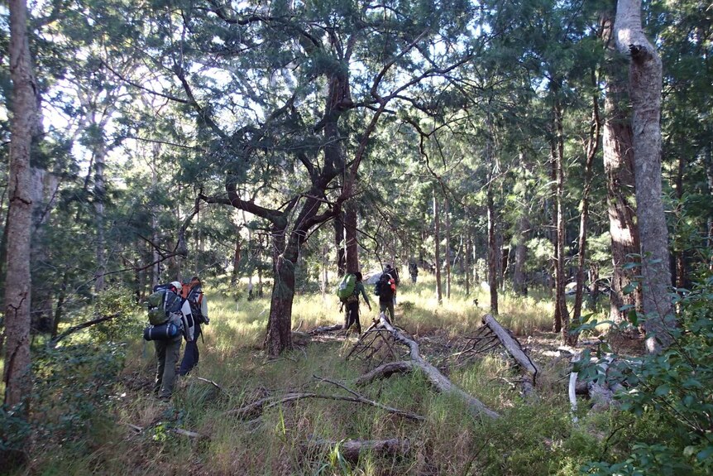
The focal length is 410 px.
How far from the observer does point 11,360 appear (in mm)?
3545

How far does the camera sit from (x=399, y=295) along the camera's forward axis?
56.3 feet

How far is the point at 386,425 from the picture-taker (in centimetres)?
406

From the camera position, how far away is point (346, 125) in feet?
27.3

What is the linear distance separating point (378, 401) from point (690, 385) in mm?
2959

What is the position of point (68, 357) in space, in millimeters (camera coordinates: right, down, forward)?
(-2671, 1104, 3766)

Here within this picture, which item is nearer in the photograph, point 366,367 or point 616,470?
point 616,470

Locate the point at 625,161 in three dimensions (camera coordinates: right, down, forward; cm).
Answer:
(565, -160, 852)

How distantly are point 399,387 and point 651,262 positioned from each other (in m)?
3.09

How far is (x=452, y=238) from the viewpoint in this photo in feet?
86.7

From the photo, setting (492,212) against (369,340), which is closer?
(369,340)

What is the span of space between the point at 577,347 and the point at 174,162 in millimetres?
8273

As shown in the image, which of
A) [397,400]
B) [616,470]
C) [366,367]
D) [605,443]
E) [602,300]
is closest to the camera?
[616,470]

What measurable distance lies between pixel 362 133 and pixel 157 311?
530 centimetres

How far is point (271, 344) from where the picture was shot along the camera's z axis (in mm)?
8117

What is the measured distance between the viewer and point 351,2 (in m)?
6.45

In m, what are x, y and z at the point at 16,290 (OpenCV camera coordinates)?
(-3.01, 0.47, 3.60)

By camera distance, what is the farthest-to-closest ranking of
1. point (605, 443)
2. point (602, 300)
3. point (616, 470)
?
point (602, 300)
point (605, 443)
point (616, 470)

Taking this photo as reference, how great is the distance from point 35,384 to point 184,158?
3594mm

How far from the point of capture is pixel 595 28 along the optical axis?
8.19 meters

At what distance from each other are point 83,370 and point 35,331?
9.56 ft

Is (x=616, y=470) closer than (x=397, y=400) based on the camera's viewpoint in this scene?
Yes

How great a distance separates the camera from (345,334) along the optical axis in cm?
1012
